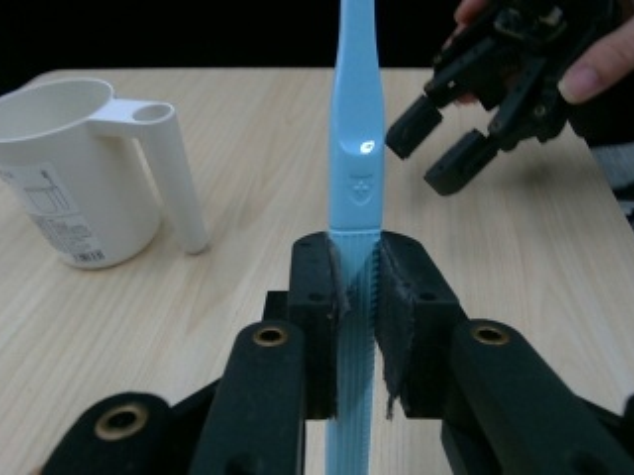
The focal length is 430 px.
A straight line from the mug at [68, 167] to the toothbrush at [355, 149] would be 19.6 cm long.
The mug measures 9.2 cm across.
